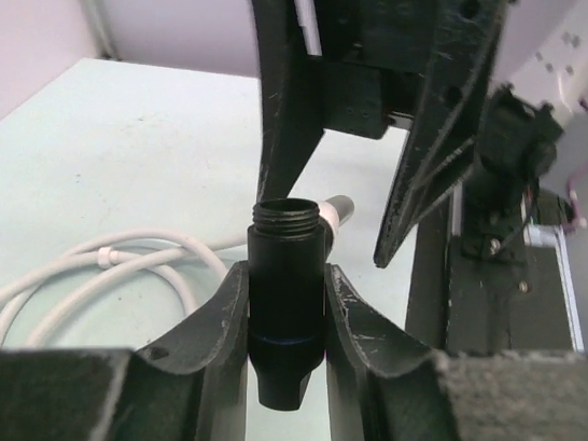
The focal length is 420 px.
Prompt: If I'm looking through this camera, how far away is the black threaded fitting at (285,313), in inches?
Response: 5.1

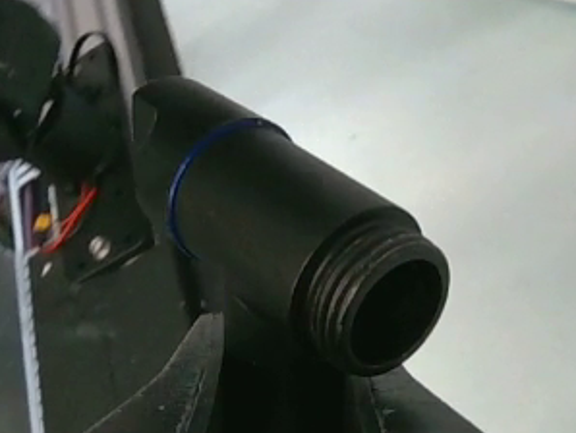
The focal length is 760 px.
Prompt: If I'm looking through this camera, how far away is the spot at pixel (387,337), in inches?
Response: 4.0

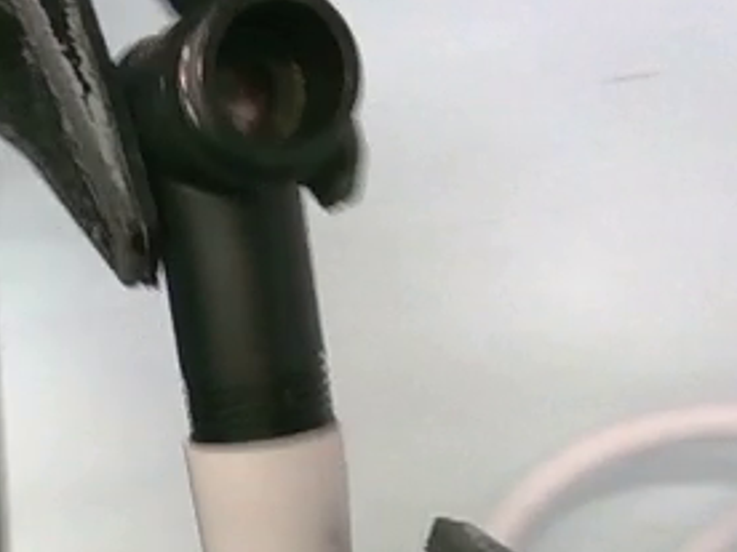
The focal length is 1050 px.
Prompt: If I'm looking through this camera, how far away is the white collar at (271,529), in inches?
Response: 5.3

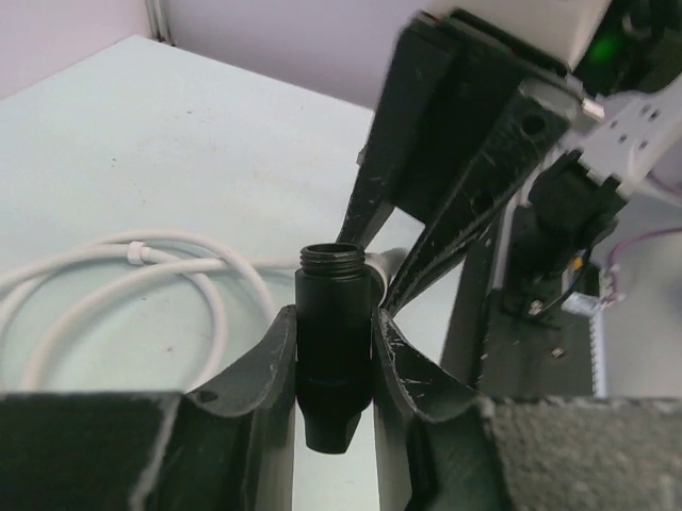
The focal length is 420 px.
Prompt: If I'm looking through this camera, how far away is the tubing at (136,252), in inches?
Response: 17.4

